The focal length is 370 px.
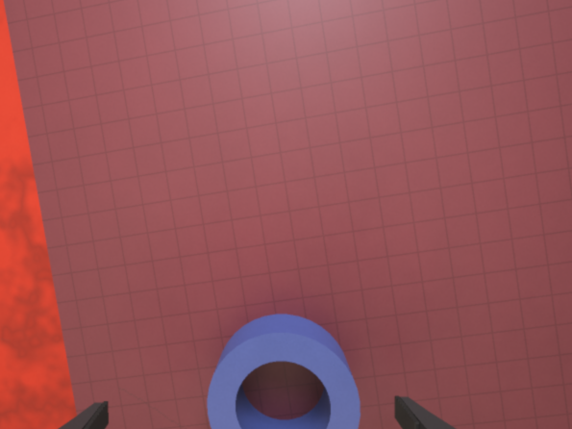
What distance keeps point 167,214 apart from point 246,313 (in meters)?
0.049

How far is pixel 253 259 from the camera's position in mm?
142

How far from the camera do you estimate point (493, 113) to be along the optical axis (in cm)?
14.0

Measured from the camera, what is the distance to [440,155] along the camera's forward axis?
0.140 m

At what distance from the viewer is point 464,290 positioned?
0.143m

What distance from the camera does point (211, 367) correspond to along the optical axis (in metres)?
0.144

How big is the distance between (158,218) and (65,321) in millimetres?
56

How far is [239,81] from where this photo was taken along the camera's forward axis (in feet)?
0.453

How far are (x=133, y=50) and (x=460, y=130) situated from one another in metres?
0.125

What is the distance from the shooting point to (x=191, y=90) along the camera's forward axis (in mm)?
138

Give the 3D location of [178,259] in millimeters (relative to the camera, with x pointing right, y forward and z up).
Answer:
(-42, 142, -17)

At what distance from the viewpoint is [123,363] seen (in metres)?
0.144

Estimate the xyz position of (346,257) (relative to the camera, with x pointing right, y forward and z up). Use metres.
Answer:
(0.022, 0.142, -0.016)

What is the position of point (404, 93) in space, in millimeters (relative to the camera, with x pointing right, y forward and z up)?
(43, 139, 44)

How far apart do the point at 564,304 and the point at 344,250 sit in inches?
3.19

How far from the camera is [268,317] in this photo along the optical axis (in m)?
0.140

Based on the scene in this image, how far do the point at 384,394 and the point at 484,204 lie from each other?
80 millimetres
